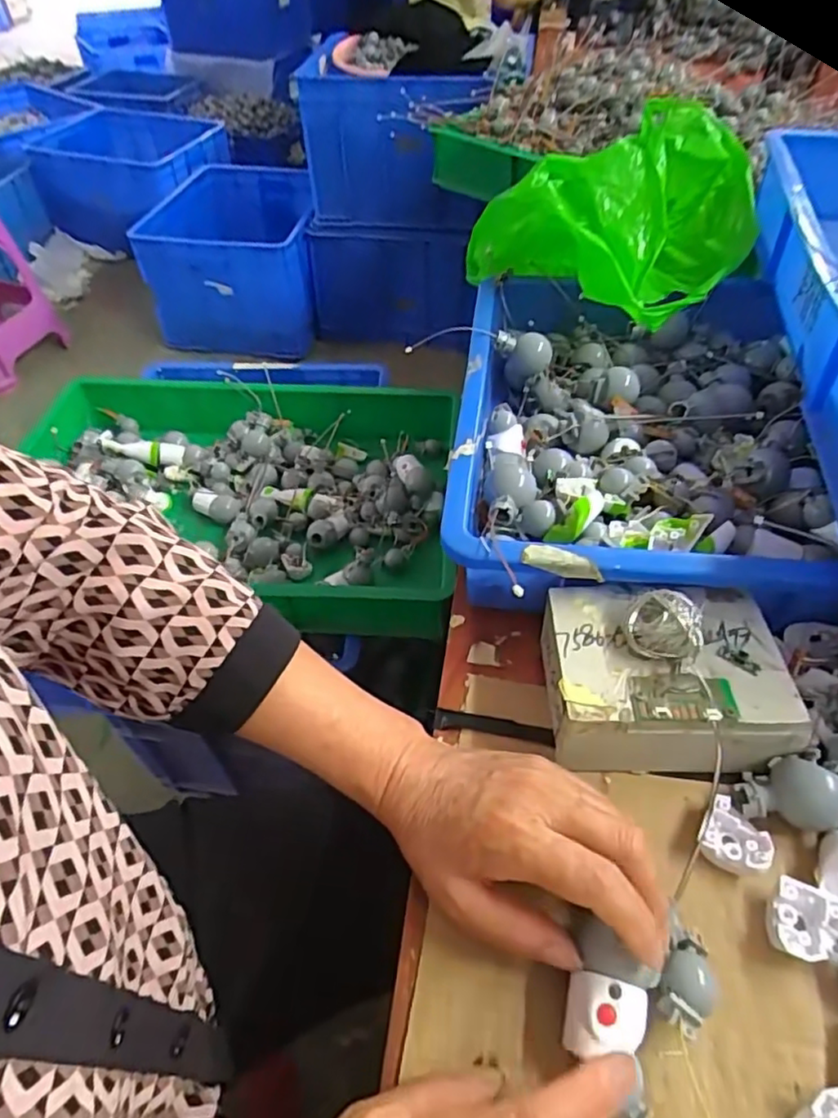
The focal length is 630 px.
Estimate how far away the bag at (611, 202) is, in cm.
63.5
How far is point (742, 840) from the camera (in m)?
0.315
